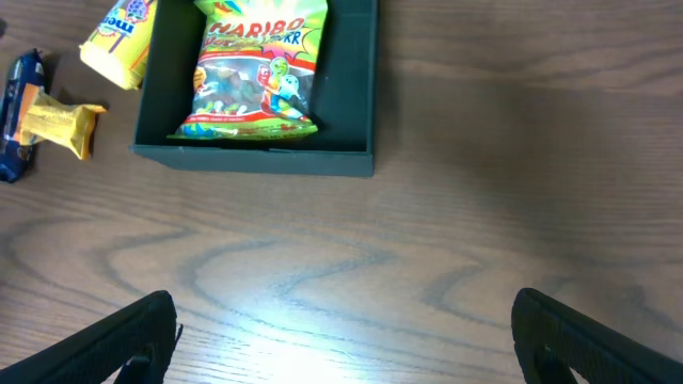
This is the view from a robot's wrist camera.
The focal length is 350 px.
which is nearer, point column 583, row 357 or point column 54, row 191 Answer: It looks like point column 583, row 357 is nearer.
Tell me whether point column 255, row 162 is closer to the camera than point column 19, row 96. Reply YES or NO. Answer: YES.
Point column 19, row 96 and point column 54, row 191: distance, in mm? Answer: About 105 millimetres apart.
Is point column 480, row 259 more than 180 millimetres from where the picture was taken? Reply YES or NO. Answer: YES.
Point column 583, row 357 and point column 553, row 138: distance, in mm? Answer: Somewhere around 322 millimetres.
